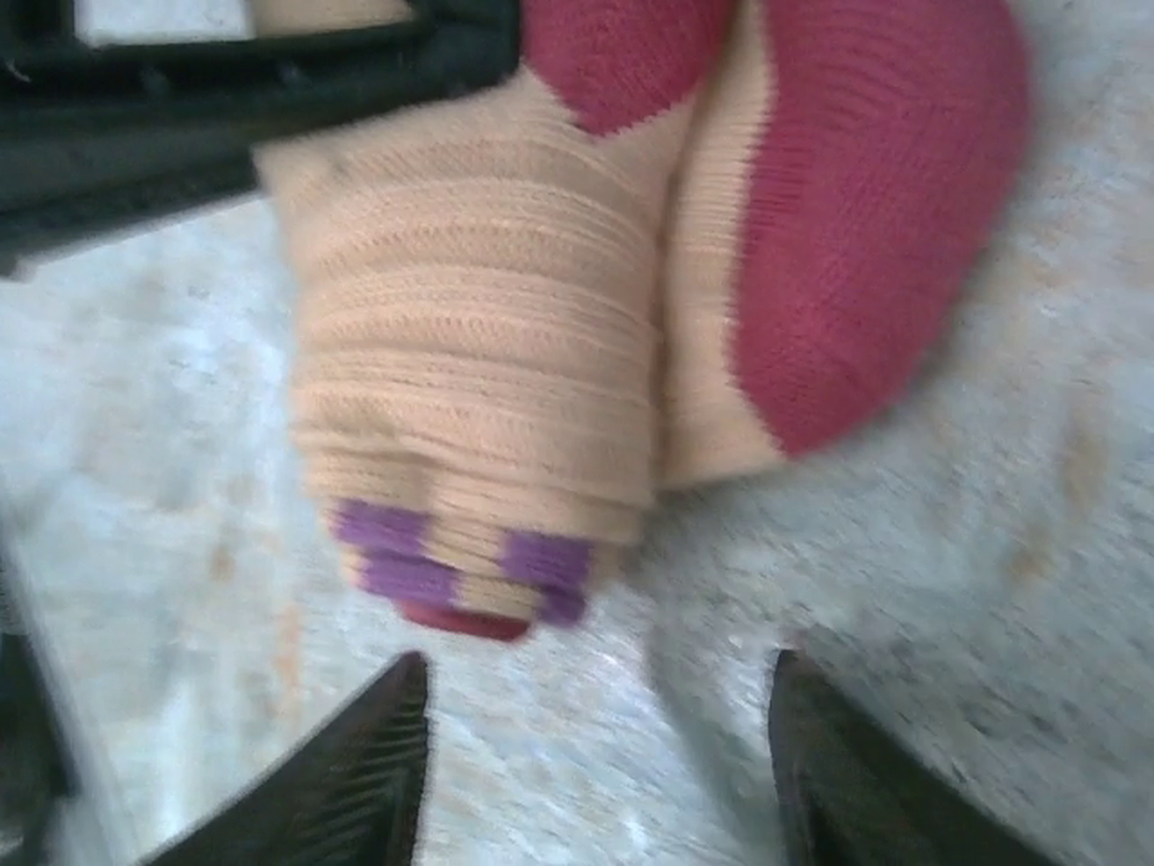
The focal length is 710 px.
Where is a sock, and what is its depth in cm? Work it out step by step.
Position in the image: (471, 239)
Endpoints: (410, 615), (493, 91)
Apparent size = √((493 − 410)² + (615 − 91)²) = 531 px
Real size ≈ 7.2 cm
Depth = focal length × real size / apparent size = 710 × 7.2 / 531 = 9.6 cm
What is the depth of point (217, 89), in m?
0.080
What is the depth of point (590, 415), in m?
0.092
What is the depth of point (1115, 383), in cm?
8.0
